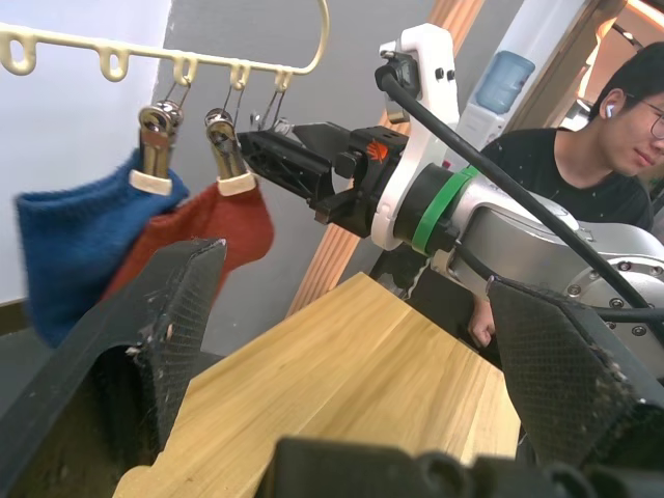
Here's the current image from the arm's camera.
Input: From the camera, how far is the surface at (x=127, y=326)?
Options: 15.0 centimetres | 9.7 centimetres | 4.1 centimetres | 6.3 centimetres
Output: 6.3 centimetres
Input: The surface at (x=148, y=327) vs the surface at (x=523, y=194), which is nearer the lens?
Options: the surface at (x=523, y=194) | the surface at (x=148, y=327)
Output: the surface at (x=148, y=327)
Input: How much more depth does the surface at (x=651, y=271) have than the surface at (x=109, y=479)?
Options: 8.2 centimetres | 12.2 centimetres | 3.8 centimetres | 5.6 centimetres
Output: 12.2 centimetres
